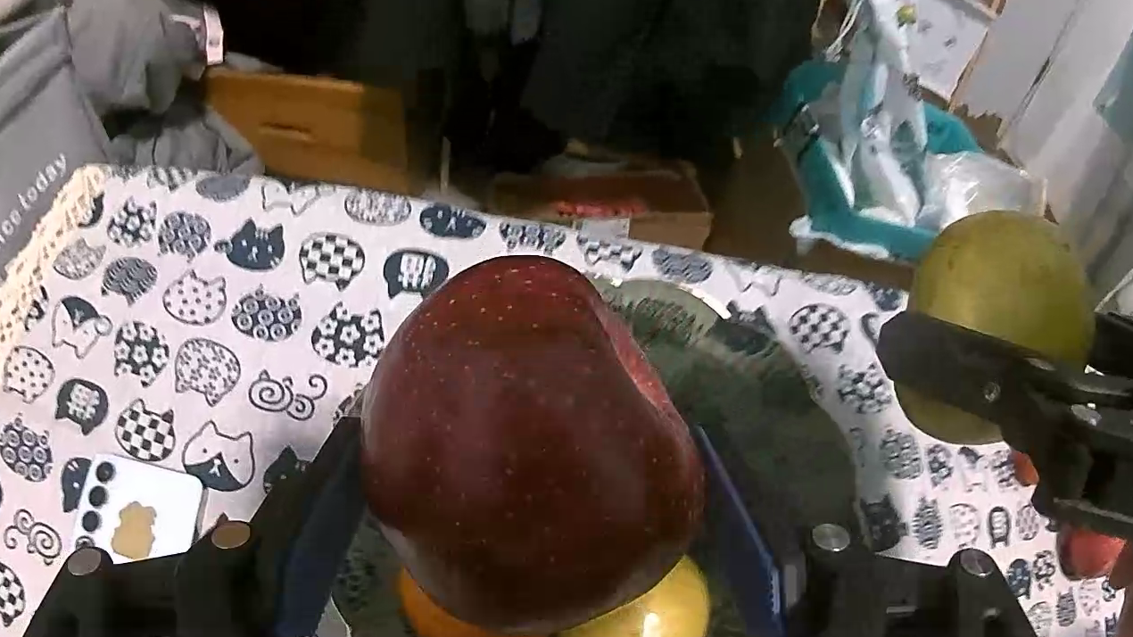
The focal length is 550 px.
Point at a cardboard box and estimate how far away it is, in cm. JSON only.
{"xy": [662, 205], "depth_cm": 72.3}
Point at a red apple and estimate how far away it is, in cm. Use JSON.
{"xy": [533, 475], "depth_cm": 7.5}
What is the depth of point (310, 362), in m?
0.283
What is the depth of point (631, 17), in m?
0.438
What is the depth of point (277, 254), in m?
0.311
